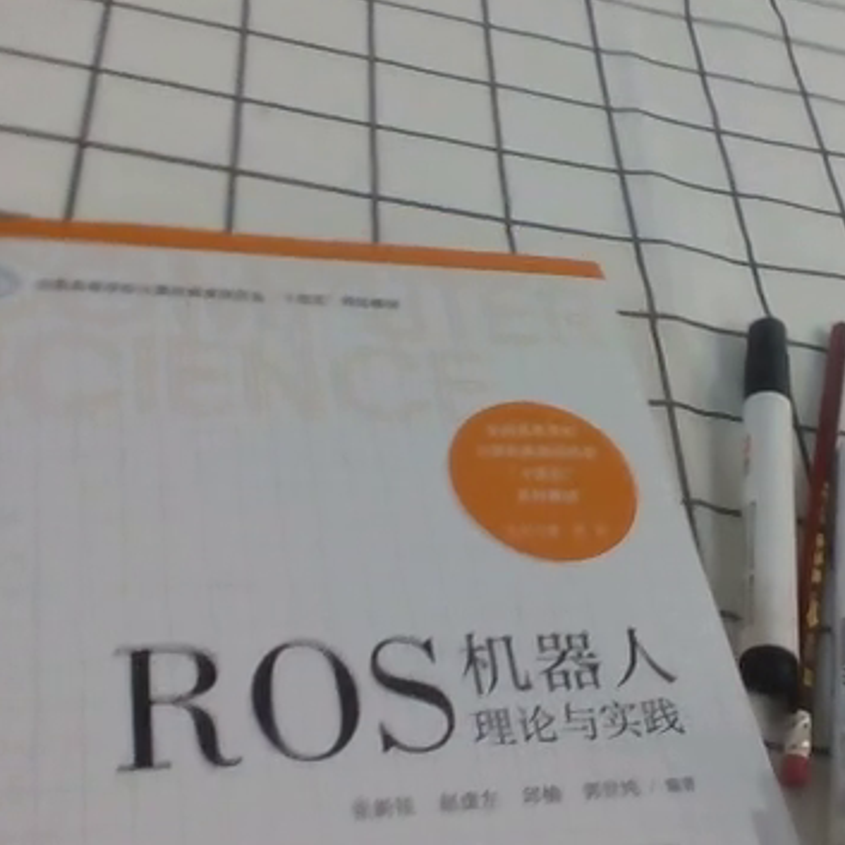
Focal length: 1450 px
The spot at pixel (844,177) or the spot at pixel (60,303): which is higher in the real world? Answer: spot at pixel (60,303)
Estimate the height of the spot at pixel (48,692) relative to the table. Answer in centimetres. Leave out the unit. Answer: 4
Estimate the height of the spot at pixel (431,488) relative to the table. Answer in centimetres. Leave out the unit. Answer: 4
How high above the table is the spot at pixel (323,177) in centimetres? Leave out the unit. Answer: 0
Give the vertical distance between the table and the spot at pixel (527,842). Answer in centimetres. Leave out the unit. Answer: 4
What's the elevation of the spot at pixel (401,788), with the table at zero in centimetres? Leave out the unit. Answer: 4
